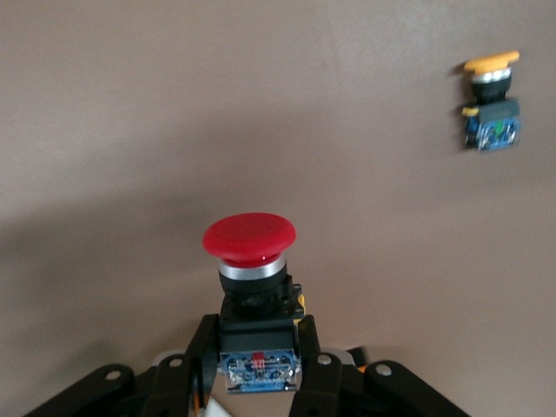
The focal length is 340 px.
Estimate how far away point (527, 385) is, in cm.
41.1
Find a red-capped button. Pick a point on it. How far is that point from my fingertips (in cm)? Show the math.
Where the fingertips would meet: pixel (257, 332), depth ≈ 16.4 cm
Red-capped button: pixel (248, 239), depth ≈ 13.2 cm
Ahead = object depth − fingertip depth = 13.2 − 16.4 = -3.2 cm
Right of the fingertips ≈ -0.2 cm
Down from the fingertips ≈ -4.8 cm
Straight-line distance = √(ahead² + right² + down²) = √((-3.2)² + (-0.2)² + (-4.8)²) = 5.8 cm
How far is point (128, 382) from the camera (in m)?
0.107
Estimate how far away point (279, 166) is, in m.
0.334
